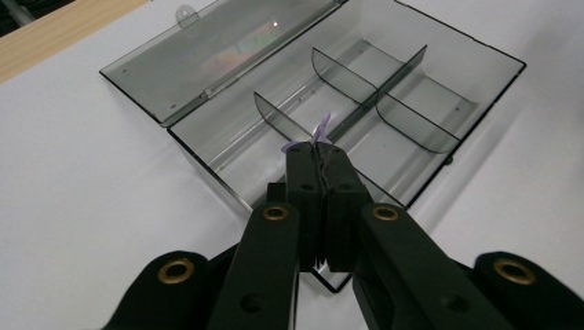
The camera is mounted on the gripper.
the point at column 40, row 134/the point at column 17, row 294 closer to camera	The point at column 17, row 294.
the point at column 345, row 264/the point at column 70, row 182 closer to camera	The point at column 345, row 264.
the point at column 233, row 85/the point at column 380, row 124 closer to camera	The point at column 233, row 85.
